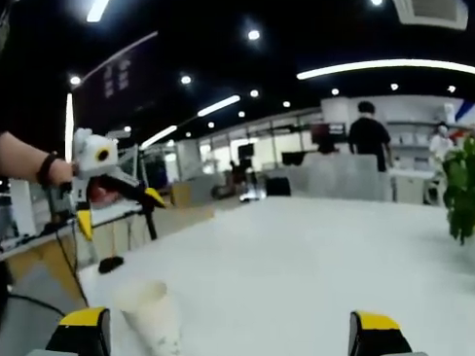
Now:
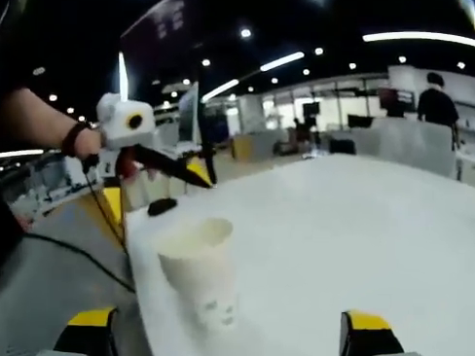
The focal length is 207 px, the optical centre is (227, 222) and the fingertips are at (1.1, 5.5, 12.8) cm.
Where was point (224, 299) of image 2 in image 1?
[172, 336]
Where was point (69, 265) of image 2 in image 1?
[41, 318]
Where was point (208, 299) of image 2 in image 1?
[160, 336]
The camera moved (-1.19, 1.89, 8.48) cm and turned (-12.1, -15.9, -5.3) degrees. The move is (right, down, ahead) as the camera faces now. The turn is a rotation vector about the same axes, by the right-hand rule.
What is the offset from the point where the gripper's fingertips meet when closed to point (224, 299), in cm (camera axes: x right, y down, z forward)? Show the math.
In image 1: (172, 336)
Lens distortion: too large to triangulate
Estimated depth: about 17.6 cm
Right of the camera: about -0.2 cm
Down from the camera: about 6.9 cm
Offset = (right, down, depth) - fingertips = (-0.2, 6.9, 17.6) - (1.1, 5.5, 12.8) = (-1.3, 1.4, 4.8) cm
Between the fingers? no
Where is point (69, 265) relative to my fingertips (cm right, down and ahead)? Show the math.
In image 1: (41, 318)
Lens distortion: too large to triangulate
Estimated depth: about 22.0 cm
Right of the camera: about -21.8 cm
Down from the camera: about 5.9 cm
Offset = (right, down, depth) - fingertips = (-21.8, 5.9, 22.0) - (1.1, 5.5, 12.8) = (-22.9, 0.4, 9.2) cm
Between the fingers? no
